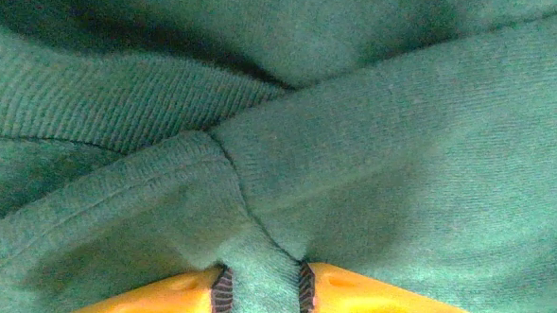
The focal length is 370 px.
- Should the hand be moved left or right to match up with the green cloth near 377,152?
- The answer is right.
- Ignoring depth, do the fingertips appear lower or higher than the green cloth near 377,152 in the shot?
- In the shot, the fingertips appear lower than the green cloth near 377,152.
